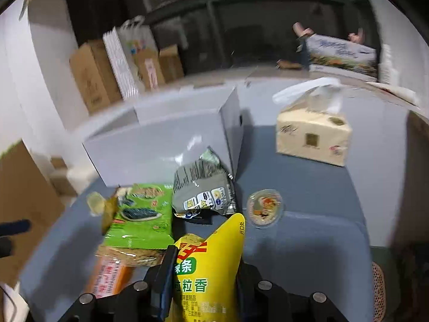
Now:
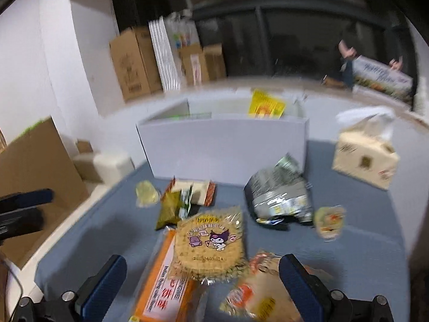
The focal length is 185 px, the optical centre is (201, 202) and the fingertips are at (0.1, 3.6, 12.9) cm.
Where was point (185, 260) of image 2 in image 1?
[117, 259]
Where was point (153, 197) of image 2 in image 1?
[102, 205]
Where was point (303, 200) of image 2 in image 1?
[217, 193]
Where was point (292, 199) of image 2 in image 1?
[204, 192]
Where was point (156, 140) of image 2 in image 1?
[100, 152]
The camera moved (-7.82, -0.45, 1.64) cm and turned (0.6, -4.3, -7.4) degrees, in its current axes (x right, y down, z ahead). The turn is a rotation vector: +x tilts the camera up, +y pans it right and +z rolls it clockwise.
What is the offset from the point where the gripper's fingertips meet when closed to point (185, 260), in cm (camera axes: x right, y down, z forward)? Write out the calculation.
Same point in image 1: (117, 259)
Lens distortion: too large to triangulate
Depth by eye ≈ 17.6 cm
Right of the camera ≈ -1.5 cm
Down from the camera ≈ 5.7 cm
From the fingertips = (right, down, depth) − fingertips = (-1.5, 5.7, 17.6) − (0.1, 3.6, 12.9) = (-1.6, 2.1, 4.7) cm
Is that point where the fingertips would close? no
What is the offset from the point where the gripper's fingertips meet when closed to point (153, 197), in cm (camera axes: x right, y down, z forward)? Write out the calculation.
Same point in image 1: (102, 205)
Lens distortion: too large to triangulate
Depth by eye ≈ 31.0 cm
Right of the camera ≈ -8.2 cm
Down from the camera ≈ -1.0 cm
From the fingertips = (right, down, depth) − fingertips = (-8.2, -1.0, 31.0) − (0.1, 3.6, 12.9) = (-8.3, -4.6, 18.1) cm
Is that point where the fingertips would close? no
